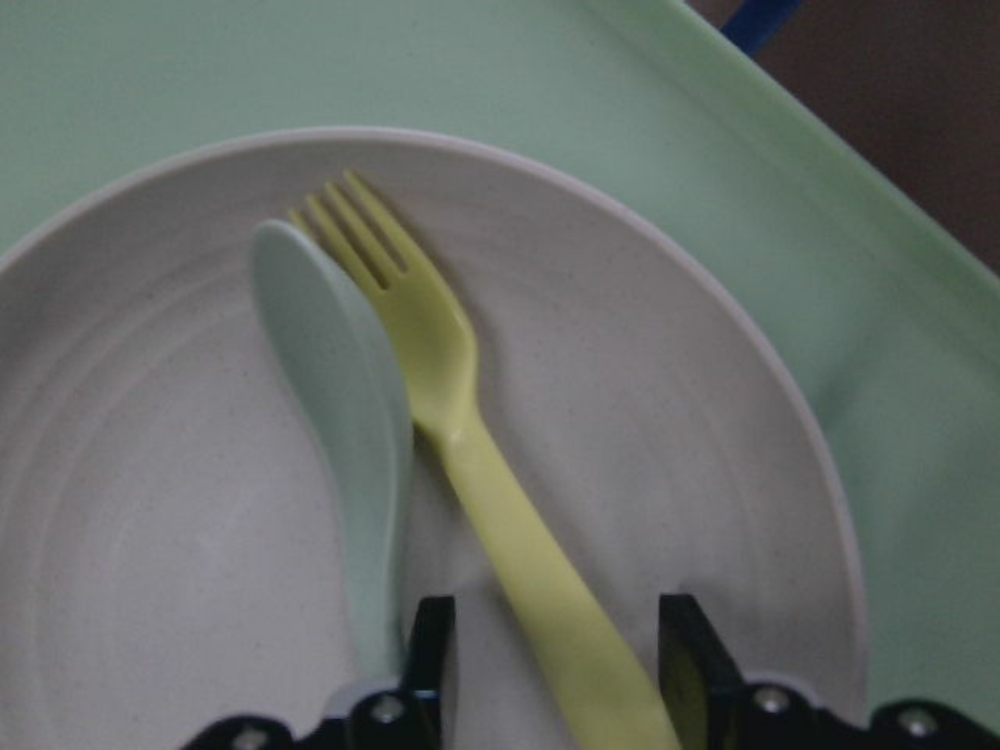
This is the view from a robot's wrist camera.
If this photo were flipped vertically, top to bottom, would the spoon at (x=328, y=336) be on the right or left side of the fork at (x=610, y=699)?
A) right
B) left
B) left
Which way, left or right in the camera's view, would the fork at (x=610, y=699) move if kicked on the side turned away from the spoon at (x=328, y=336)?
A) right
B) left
B) left
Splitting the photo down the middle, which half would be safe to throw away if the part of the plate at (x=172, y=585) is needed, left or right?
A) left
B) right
B) right
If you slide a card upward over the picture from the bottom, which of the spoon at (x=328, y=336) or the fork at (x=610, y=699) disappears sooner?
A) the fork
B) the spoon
A) the fork
